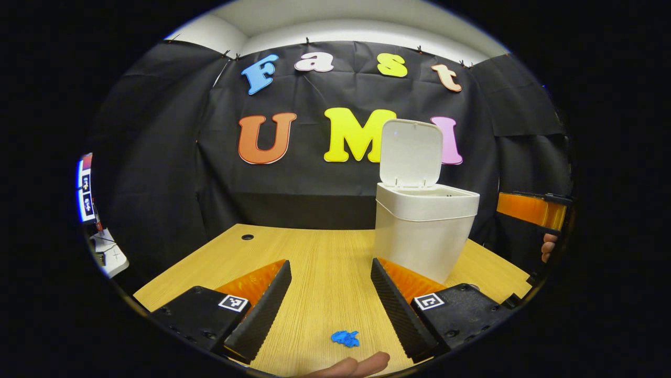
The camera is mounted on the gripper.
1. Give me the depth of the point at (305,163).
27.0 inches
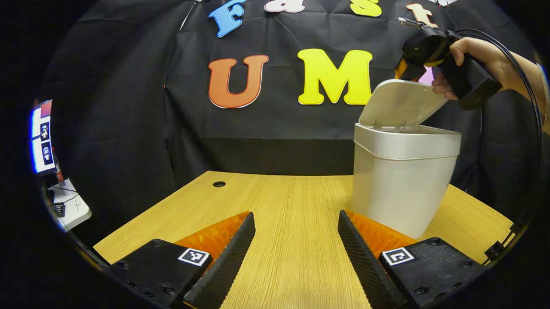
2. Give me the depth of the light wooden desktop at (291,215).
17.3 inches
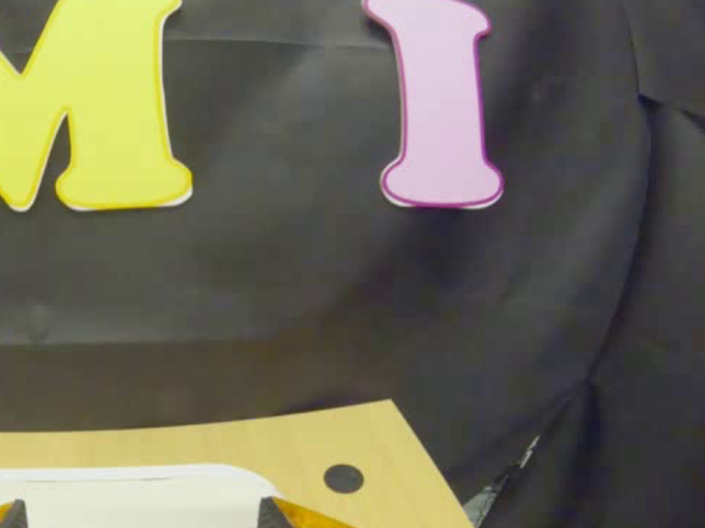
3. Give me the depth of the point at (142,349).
19.7 inches
